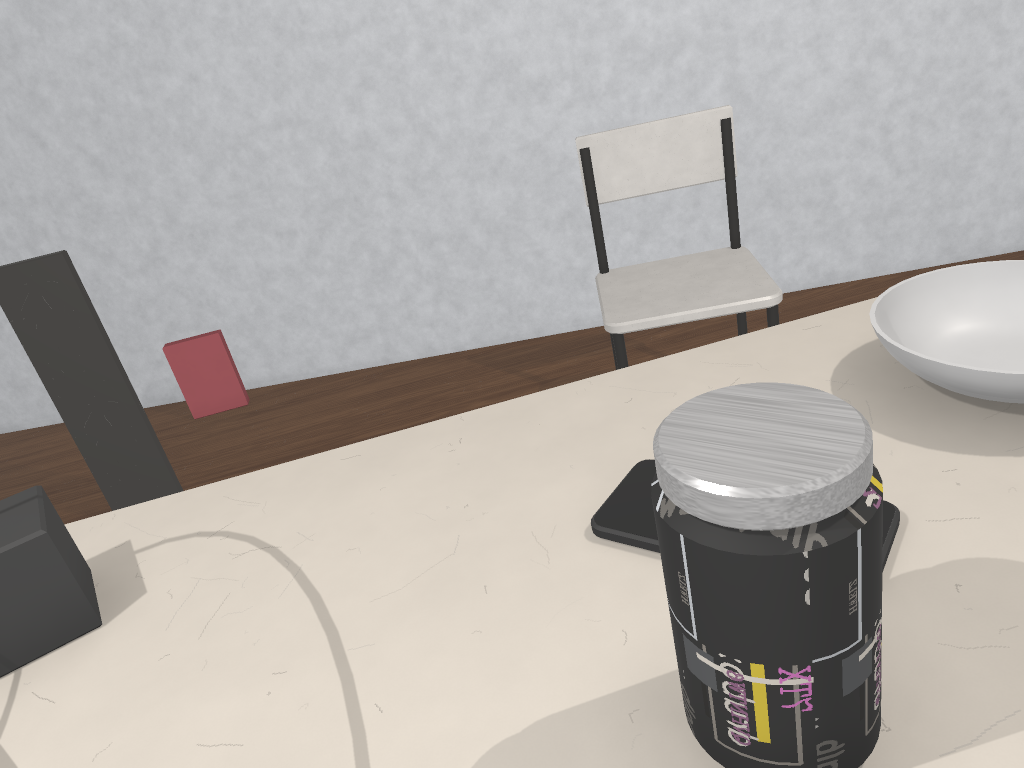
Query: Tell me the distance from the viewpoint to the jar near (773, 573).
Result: 0.2m
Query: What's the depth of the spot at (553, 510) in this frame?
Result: 0.4m
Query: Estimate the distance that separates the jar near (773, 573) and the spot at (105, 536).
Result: 0.5m
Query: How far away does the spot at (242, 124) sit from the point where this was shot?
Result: 2.7m
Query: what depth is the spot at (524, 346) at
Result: 3.0m
